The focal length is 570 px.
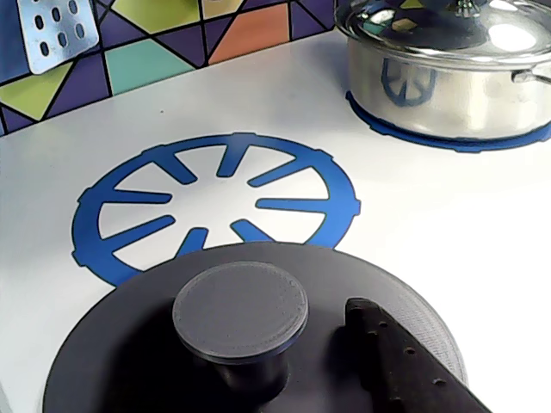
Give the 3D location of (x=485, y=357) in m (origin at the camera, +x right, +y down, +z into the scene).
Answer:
(0.044, 0.036, 0.128)

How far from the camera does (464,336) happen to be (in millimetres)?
134

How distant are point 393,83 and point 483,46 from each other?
0.036 meters

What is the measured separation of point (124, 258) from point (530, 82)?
0.153 metres

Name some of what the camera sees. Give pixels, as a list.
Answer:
- shiny silver pot (448, 69)
- dark gray lid (111, 371)

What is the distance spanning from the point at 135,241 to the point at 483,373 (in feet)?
0.355

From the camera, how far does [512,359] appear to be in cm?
12.7

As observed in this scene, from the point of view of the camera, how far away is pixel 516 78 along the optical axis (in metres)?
0.197

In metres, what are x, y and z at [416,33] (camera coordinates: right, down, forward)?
(0.046, -0.065, 0.212)

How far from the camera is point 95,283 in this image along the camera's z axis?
6.20 inches

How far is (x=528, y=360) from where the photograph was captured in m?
0.126

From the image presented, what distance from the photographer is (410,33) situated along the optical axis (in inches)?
8.36

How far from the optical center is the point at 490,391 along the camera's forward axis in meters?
0.120

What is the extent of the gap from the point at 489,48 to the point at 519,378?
4.89 inches

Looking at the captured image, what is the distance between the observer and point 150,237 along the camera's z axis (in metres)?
0.176
